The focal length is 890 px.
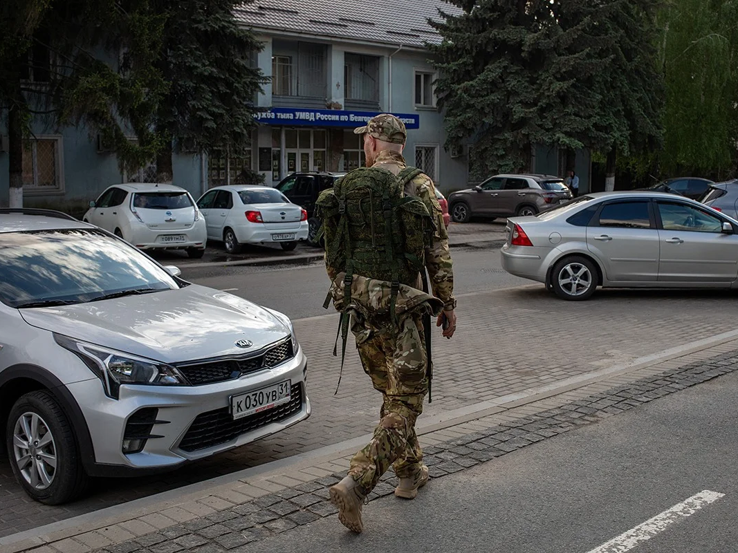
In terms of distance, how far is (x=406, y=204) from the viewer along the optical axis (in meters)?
4.55

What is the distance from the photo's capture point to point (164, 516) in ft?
15.2

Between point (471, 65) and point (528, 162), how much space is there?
4.30 meters

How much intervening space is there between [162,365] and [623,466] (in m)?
2.84

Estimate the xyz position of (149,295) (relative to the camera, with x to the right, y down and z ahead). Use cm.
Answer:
(-148, 13, 600)

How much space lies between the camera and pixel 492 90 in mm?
33474

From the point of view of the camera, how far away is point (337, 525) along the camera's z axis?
4.58 m

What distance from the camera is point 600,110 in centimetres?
3352

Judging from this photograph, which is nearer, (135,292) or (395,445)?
(395,445)

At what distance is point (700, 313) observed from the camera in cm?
1149

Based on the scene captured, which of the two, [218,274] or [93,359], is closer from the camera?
[93,359]

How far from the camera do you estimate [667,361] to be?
8417 mm

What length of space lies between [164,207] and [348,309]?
1416 cm

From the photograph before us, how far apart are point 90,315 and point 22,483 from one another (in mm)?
1029

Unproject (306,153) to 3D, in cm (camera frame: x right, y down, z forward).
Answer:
(-241, -475, 3450)

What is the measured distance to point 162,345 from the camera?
5086 mm

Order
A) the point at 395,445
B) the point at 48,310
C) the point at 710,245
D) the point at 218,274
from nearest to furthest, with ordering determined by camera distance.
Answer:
the point at 395,445 → the point at 48,310 → the point at 710,245 → the point at 218,274

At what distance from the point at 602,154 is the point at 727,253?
914 inches

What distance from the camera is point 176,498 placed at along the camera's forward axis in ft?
16.2

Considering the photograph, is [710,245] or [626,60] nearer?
[710,245]

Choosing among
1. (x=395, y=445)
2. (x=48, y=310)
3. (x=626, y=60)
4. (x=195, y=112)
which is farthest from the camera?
(x=626, y=60)

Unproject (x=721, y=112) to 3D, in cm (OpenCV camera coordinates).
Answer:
(1462, -682, 3682)

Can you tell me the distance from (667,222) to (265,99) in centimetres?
2254
